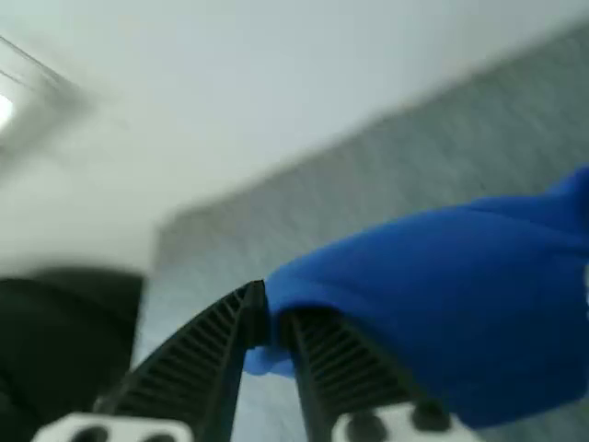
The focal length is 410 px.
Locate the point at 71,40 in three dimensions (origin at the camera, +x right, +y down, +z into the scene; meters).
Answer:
(-0.220, -0.181, 0.415)

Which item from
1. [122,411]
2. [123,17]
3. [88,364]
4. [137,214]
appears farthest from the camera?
[88,364]

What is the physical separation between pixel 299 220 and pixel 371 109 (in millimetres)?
159

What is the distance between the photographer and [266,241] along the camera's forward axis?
0.511 m

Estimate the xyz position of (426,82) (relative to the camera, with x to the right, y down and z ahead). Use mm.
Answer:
(151, -158, 471)

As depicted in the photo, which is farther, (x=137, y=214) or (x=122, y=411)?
(x=137, y=214)

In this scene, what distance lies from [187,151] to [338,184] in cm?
20.4

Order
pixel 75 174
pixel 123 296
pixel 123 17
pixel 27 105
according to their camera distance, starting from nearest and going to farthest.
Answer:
pixel 123 17 < pixel 27 105 < pixel 75 174 < pixel 123 296

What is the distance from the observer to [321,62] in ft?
1.463

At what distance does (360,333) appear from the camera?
0.106 m

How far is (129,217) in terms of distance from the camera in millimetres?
651

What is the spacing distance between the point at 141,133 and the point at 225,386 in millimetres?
479

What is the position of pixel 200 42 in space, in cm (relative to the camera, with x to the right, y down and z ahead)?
(-9.3, -18.1, 42.2)

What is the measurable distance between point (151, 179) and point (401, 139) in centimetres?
34.2

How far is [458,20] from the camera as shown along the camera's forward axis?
0.418 m

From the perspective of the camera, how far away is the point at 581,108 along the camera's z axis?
364 mm

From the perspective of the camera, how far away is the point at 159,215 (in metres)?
0.649

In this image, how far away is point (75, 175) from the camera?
568 mm

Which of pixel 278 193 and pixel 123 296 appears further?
pixel 123 296

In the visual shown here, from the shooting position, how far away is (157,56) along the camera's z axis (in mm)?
433

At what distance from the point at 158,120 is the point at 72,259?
1.248ft

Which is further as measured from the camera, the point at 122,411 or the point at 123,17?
the point at 123,17

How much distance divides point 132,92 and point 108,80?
27mm
